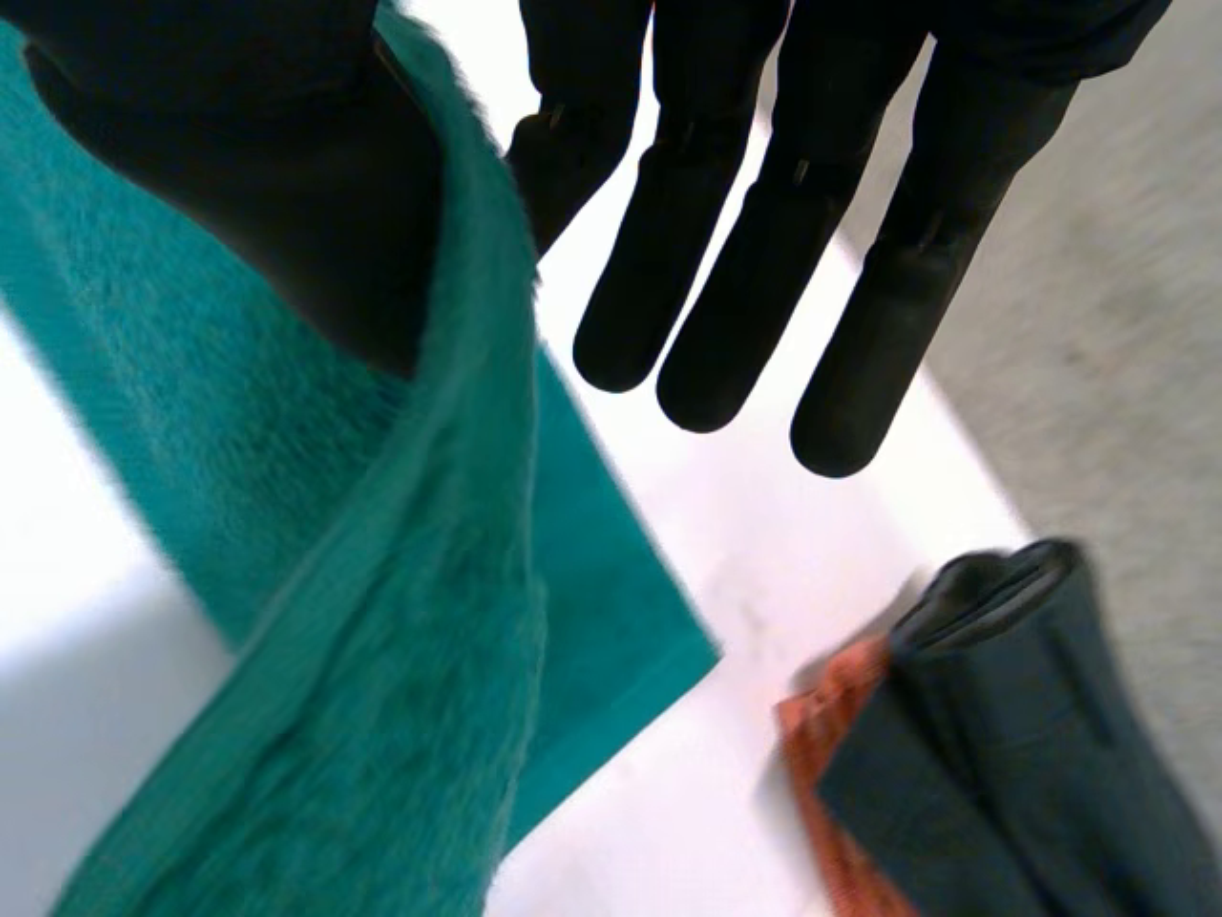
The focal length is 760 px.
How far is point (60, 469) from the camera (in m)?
0.231
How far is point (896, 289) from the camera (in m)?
0.123
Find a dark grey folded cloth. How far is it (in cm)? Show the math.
Pixel: (1012, 747)
Edges: (858, 838), (1136, 716)
Span in pixels = sqrt((1136 - 858)^2 + (838 - 716)^2) = 304 px
Actual span: about 11.6 cm
Depth = focal length * actual span / span in pixels = 760 * 11.6 / 304 = 29.0 cm
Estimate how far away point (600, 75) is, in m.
0.123
